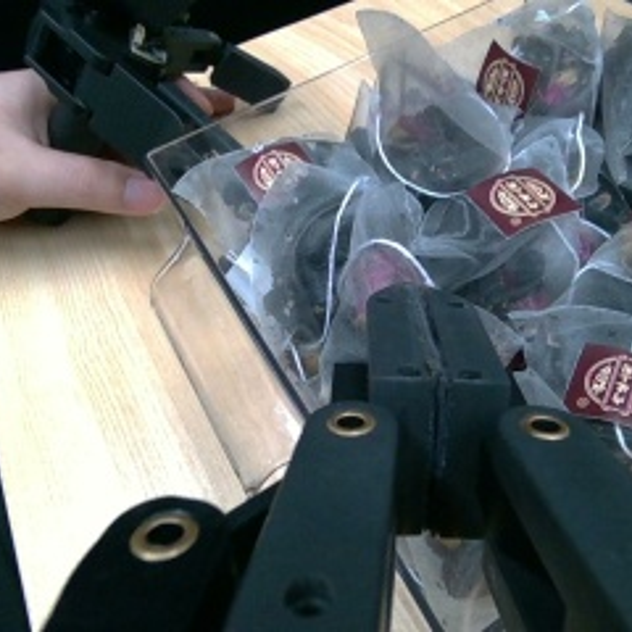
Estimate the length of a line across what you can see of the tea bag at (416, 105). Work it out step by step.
Real size ≈ 2.7 cm
Endpoints: (380, 148), (449, 68)
Size in the image = sqrt((449 - 380)^2 + (148 - 68)^2) = 106 px
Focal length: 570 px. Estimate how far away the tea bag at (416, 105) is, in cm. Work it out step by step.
Distance from the camera = focal length * real size / size in the image = 570 * 2.7 / 106 = 14.5 cm
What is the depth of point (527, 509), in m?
0.064
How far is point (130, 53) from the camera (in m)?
0.224
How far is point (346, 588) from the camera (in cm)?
4.9
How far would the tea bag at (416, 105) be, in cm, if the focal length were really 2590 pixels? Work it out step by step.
Distance from the camera = focal length * real size / size in the image = 2590 * 2.7 / 106 = 66.0 cm
